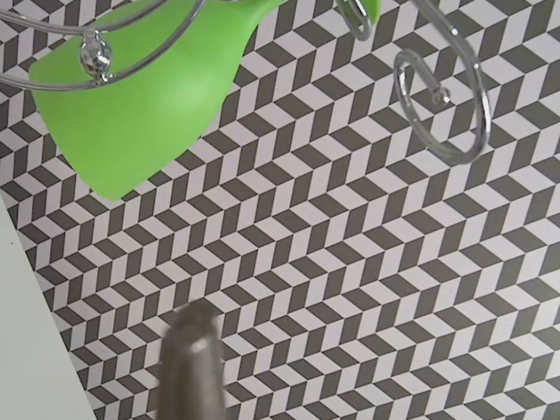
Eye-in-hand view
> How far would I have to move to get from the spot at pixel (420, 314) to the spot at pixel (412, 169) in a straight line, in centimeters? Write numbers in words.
fifteen centimetres
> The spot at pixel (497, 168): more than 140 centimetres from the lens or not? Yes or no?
no
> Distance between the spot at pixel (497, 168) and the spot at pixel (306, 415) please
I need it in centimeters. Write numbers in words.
thirty-one centimetres
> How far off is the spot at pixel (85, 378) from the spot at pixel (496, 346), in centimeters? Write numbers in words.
forty-seven centimetres
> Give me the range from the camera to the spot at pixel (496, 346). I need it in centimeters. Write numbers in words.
fifty-nine centimetres
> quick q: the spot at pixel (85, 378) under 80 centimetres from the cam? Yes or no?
yes
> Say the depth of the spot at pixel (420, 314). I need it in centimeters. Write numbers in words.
fifty-nine centimetres
